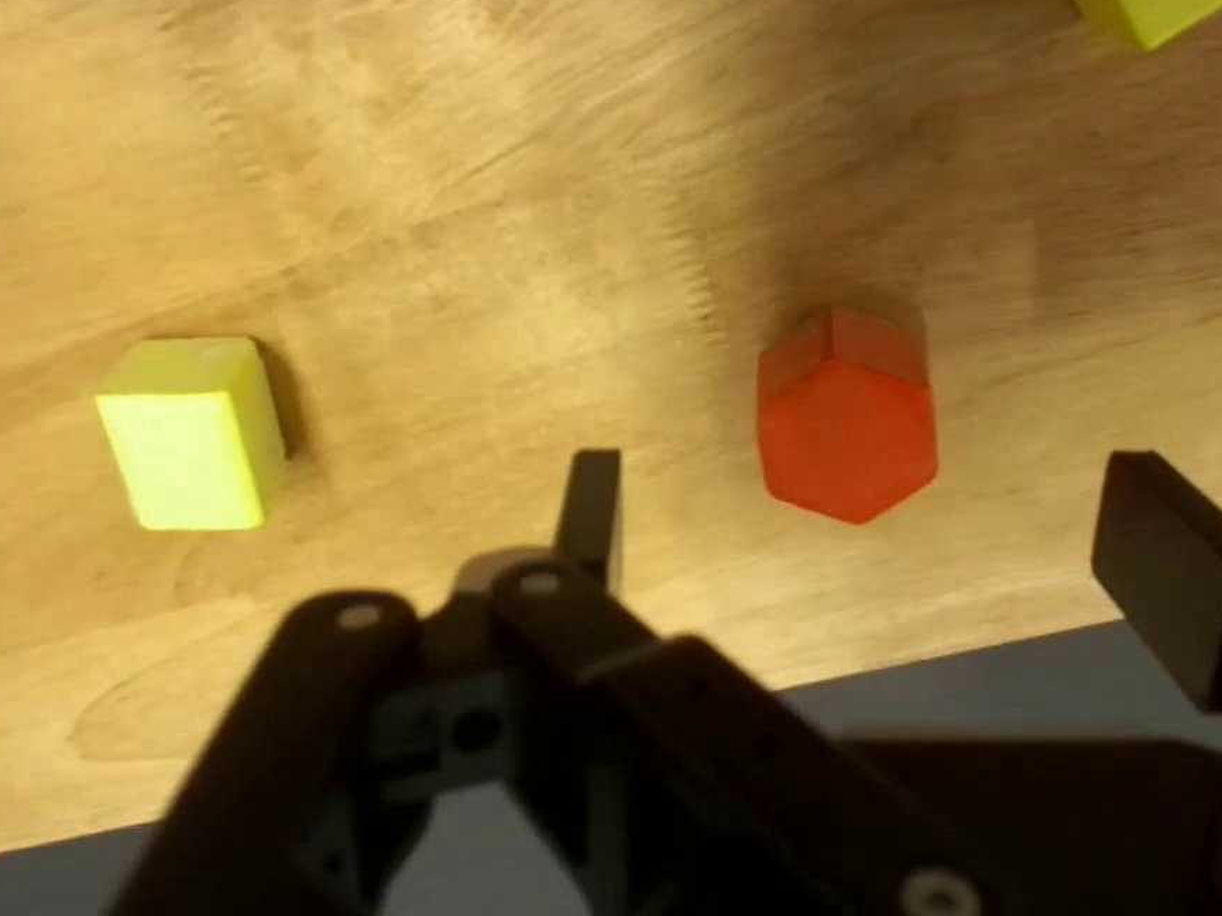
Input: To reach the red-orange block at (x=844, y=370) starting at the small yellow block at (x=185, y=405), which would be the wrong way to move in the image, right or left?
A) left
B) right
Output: A
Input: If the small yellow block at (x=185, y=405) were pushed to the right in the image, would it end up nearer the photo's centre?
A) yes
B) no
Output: A
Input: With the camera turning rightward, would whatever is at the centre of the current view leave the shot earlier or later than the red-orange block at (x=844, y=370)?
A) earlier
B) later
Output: A
